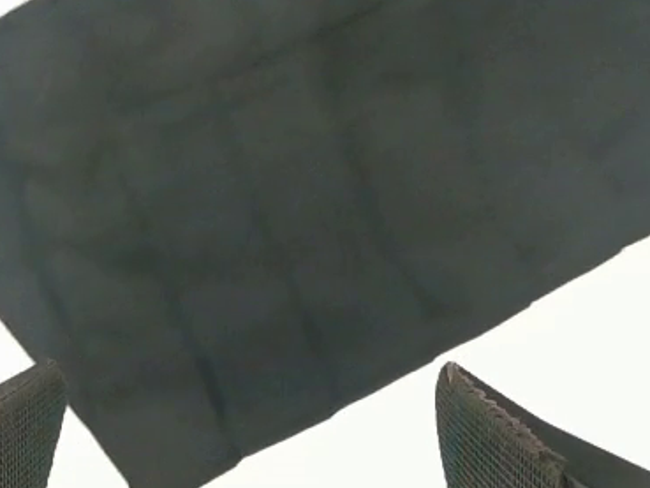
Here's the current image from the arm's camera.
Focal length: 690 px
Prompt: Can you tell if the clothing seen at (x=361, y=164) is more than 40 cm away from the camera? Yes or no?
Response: no

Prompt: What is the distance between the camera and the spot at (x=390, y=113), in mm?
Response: I'd estimate 271 mm.

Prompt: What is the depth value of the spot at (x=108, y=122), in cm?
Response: Close to 25.8 cm.

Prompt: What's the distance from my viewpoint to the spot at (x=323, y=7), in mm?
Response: Maybe 265 mm.

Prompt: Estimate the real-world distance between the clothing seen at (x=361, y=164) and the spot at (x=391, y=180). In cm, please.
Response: About 1.3 cm.

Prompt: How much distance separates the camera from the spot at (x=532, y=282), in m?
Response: About 0.292 m.

